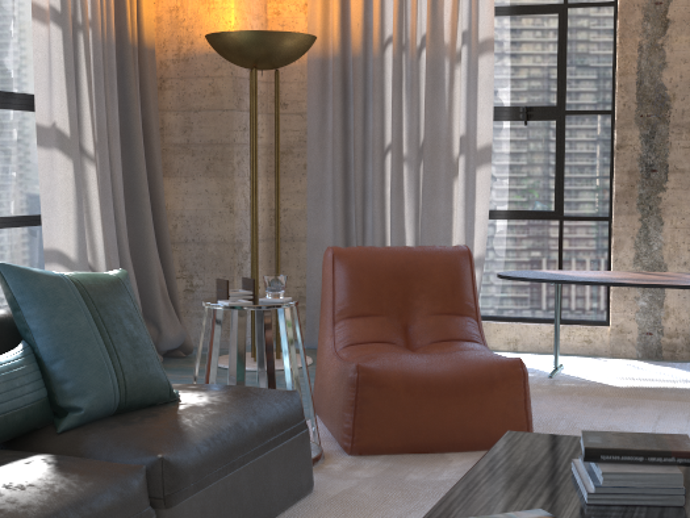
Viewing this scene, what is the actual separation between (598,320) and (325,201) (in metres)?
1.81

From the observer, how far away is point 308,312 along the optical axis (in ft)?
23.7

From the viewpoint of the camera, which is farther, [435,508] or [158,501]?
[158,501]

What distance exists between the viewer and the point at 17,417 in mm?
3044

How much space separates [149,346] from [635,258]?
4.00 m

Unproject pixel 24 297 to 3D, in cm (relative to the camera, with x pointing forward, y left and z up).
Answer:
(327, 90, -11)

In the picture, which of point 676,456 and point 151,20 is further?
point 151,20

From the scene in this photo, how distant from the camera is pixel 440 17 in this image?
6.89 metres

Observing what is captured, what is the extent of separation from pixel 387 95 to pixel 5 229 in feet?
7.96

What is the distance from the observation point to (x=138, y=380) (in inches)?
133

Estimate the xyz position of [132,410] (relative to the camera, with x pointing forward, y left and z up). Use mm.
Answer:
(3377, 617, -440)

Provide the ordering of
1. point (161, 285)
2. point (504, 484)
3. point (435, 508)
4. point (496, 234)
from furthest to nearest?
point (496, 234), point (161, 285), point (504, 484), point (435, 508)

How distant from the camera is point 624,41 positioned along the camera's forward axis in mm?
6714

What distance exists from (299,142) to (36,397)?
4492mm

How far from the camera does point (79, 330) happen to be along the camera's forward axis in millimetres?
3283

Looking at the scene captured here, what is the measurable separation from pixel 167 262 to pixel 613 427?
2.91m

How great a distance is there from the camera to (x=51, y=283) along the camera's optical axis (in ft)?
10.9

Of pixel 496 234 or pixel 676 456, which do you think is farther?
pixel 496 234

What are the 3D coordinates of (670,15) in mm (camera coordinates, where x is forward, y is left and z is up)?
(6614, -1846, 1379)

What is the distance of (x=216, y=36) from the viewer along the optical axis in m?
6.29

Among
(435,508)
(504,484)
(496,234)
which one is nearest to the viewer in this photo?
(435,508)

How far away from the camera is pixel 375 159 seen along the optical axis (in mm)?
7015

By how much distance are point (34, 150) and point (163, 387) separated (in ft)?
9.98
